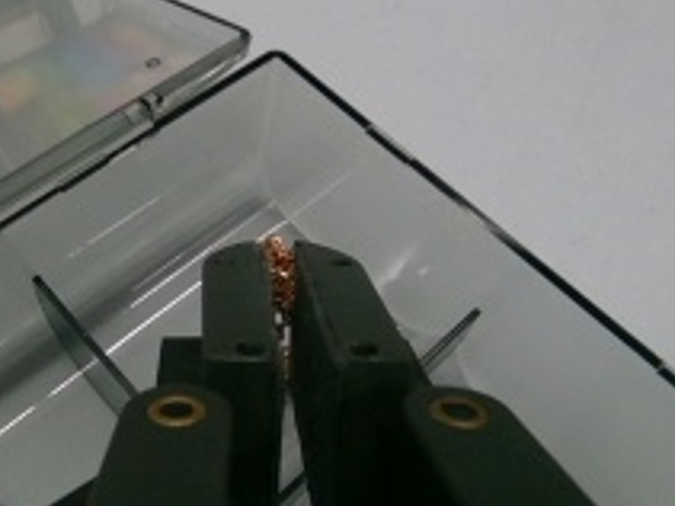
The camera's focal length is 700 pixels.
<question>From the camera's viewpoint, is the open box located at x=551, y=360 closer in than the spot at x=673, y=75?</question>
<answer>Yep</answer>
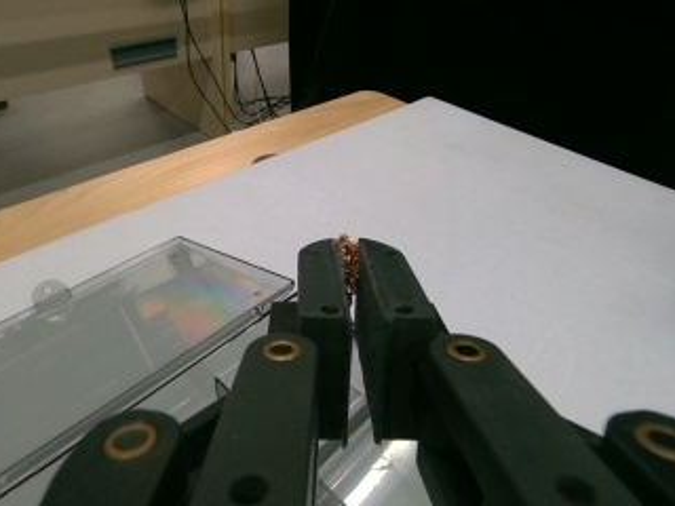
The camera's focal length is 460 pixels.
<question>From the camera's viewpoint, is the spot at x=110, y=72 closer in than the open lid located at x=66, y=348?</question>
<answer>Nope</answer>
